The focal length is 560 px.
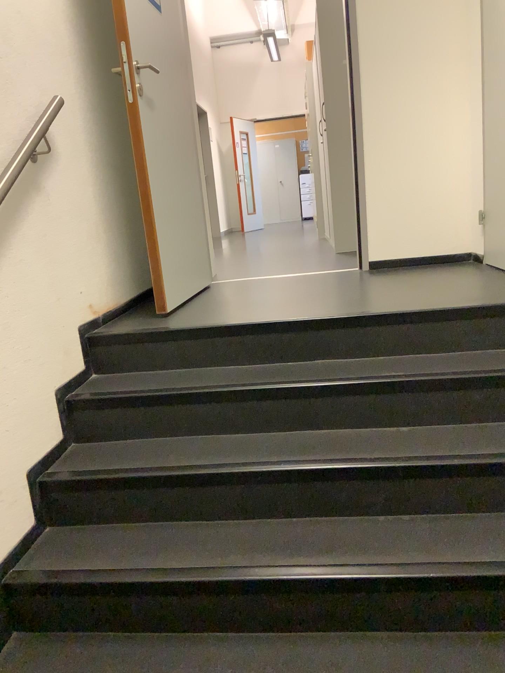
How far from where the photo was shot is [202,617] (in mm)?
1485

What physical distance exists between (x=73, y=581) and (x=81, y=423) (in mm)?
596

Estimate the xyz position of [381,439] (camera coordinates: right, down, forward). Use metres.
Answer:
(0.41, 0.35, 1.77)

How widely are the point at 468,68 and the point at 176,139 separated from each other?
1.59m

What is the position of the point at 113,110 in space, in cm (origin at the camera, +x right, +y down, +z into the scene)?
(-65, -103, 263)

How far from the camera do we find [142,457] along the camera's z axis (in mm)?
1843

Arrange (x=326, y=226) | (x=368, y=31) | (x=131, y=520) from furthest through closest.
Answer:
1. (x=326, y=226)
2. (x=368, y=31)
3. (x=131, y=520)

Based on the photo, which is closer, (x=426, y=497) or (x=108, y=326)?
(x=426, y=497)

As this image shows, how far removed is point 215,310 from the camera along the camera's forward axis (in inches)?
97.7

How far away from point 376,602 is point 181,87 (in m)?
2.62

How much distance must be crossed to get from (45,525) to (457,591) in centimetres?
123

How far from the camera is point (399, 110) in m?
3.05

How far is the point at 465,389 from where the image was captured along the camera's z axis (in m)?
1.87

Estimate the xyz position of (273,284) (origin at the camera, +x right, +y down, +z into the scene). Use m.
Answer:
(0.12, -0.24, 3.03)

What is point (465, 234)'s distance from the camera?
10.3 feet

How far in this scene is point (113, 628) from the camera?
59.6 inches

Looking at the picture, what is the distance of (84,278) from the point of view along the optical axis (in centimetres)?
225

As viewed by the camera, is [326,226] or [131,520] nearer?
[131,520]

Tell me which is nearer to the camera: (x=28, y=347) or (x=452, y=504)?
(x=452, y=504)

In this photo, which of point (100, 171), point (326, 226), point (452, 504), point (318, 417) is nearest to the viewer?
point (452, 504)

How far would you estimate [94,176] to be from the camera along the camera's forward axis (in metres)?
2.42

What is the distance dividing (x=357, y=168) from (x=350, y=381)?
158 cm

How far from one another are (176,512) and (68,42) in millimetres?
1885
